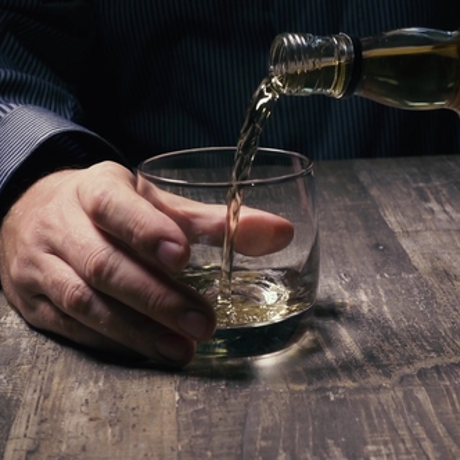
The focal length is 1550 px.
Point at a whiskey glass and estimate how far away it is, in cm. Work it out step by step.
Position in the image: (254, 277)
Edges: (220, 147), (276, 349)
Apparent size = sqrt((276 - 220)^2 + (349 - 147)^2) = 210 px
Real size: about 9.6 cm
Depth = focal length * real size / apparent size = 1550 * 9.6 / 210 = 70.9 cm
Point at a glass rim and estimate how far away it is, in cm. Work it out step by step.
Position in the image: (225, 183)
Edges: (137, 169), (312, 166)
Apparent size = sqrt((312 - 137)^2 + (169 - 166)^2) = 175 px
Real size: about 8.1 cm
Depth = focal length * real size / apparent size = 1550 * 8.1 / 175 = 71.7 cm
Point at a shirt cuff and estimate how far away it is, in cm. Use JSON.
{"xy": [7, 165], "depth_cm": 83.8}
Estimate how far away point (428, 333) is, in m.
0.724
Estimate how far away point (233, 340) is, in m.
0.699
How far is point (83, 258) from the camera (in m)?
0.714
